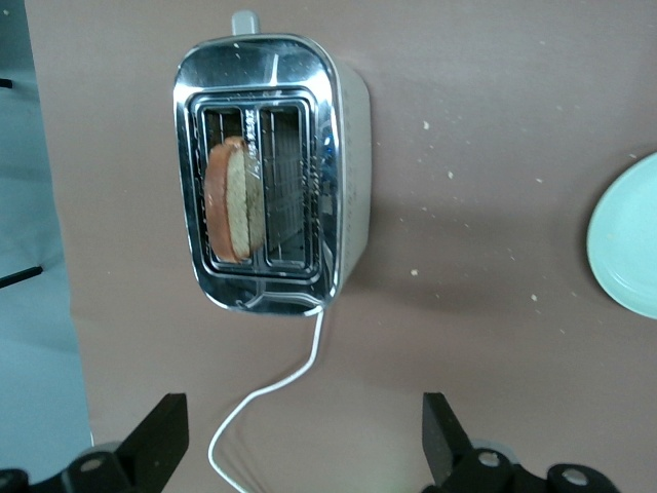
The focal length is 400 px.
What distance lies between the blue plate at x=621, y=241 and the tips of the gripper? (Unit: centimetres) My estimate: 45 centimetres.
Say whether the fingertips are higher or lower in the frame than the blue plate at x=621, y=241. The fingertips are lower in the frame.
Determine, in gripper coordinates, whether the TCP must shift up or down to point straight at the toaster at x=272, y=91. It's up.
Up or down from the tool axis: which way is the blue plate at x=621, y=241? It's up.
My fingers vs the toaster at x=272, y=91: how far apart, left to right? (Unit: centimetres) 4 centimetres to the left.
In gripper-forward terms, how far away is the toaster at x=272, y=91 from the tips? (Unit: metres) Still 0.17 metres.
